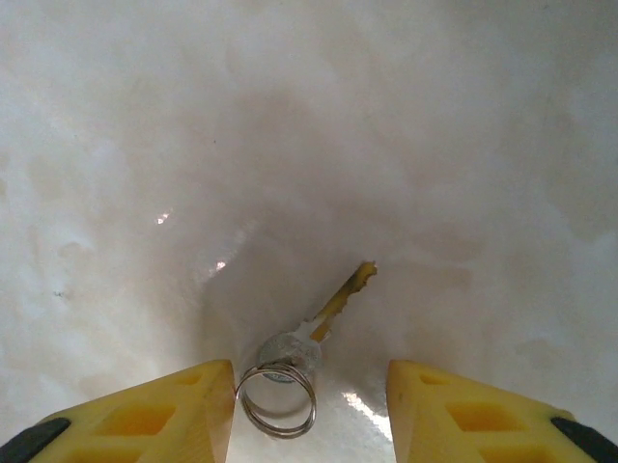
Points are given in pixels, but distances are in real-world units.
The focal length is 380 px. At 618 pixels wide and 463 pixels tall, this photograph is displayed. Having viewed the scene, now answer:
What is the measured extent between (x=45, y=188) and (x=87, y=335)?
1.59 inches

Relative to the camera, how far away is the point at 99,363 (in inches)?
4.09

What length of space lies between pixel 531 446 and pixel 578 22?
7.9 cm

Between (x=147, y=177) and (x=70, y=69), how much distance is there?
3.1cm

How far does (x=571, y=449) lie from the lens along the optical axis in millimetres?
56

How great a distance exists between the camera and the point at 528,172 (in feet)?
0.27

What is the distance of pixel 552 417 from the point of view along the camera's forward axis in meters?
0.06

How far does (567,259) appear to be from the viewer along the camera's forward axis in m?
0.08

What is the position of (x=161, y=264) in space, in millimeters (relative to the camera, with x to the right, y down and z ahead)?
(-37, 7, 96)

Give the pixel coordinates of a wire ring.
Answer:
(277,397)

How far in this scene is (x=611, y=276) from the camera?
8.4 centimetres

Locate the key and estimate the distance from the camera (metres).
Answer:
(328, 313), 0.092 metres

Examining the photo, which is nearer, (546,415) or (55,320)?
(546,415)

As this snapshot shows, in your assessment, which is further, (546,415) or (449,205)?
(449,205)

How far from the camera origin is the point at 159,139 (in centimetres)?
9.0

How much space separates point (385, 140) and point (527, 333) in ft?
0.18

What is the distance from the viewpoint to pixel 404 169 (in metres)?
0.08

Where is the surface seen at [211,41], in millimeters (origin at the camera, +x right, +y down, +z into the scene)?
(-22, -43, 84)
